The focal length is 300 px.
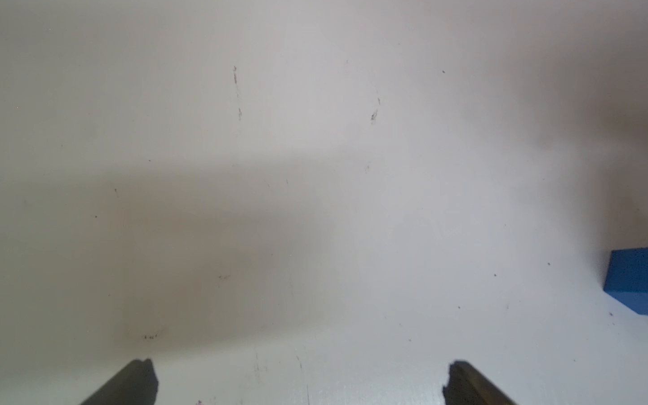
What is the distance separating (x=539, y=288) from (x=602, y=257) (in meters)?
0.061

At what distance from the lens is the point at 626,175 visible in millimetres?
257

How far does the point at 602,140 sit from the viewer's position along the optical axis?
0.260 metres

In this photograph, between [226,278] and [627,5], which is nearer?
[226,278]

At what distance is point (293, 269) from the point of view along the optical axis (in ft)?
0.578

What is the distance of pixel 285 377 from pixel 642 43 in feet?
1.335

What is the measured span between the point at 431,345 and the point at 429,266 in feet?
0.145

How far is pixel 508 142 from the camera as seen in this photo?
23.6 cm

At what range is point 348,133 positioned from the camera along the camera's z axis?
205 mm

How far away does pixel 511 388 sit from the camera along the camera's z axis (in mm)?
193

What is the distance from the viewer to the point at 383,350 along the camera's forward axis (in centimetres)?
17.9

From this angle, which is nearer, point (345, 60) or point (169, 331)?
point (169, 331)

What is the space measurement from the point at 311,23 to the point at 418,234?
15.8 cm

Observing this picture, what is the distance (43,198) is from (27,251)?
0.089 ft

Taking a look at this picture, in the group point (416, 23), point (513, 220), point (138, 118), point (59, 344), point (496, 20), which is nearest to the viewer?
point (59, 344)

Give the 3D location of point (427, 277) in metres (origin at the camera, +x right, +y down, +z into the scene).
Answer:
(0.064, 0.045, 0.196)

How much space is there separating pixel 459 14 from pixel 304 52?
0.451ft

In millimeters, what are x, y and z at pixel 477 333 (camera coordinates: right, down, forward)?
(94, 77, 196)

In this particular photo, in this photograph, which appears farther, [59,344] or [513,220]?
[513,220]

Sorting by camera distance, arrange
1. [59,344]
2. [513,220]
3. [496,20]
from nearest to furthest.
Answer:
[59,344] → [513,220] → [496,20]

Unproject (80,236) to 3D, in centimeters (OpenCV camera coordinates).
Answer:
(-13.2, 1.7, 15.1)

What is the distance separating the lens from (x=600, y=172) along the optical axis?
0.252 meters

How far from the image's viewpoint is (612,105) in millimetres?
272
